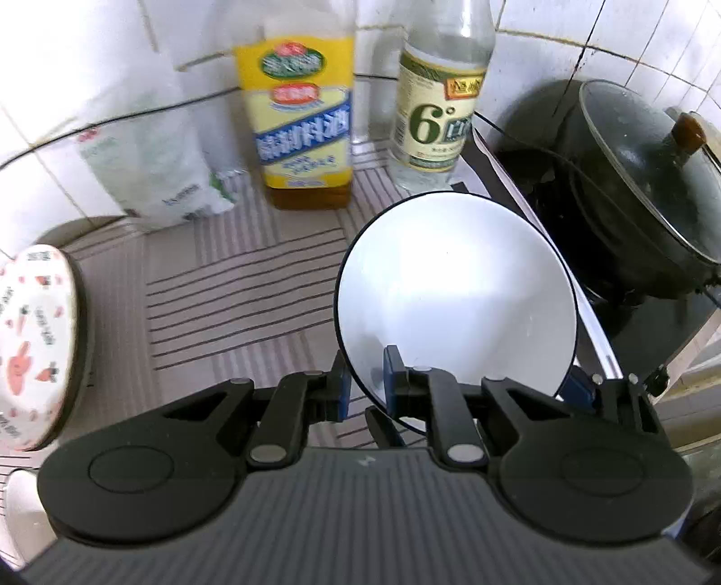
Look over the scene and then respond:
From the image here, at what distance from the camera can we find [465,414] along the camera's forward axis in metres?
0.073

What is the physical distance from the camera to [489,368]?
162mm

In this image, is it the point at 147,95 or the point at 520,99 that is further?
the point at 520,99

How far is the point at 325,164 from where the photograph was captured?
0.241m

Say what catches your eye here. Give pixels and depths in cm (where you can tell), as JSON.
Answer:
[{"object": "glass lid", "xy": [640, 189]}, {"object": "yellow-labelled cooking wine bottle", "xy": [299, 121], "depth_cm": 20.2}, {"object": "white plastic bag", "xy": [157, 171], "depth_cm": 21.3}]

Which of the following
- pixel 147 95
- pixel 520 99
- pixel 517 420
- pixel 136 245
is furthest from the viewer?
pixel 520 99

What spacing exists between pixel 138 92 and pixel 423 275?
0.234 metres

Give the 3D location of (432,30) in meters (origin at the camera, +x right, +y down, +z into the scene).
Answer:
(0.045, -0.161, 0.172)

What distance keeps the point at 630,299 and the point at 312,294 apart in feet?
1.148

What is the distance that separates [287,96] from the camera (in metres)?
0.183

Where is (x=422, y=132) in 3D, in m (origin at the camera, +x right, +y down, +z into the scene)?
(0.045, -0.112, 0.240)

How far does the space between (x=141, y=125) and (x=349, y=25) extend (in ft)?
0.526

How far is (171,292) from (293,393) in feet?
0.730

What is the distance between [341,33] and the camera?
153 millimetres

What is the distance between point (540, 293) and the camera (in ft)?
0.527

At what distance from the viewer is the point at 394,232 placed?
169mm

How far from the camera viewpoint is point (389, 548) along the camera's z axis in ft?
0.126
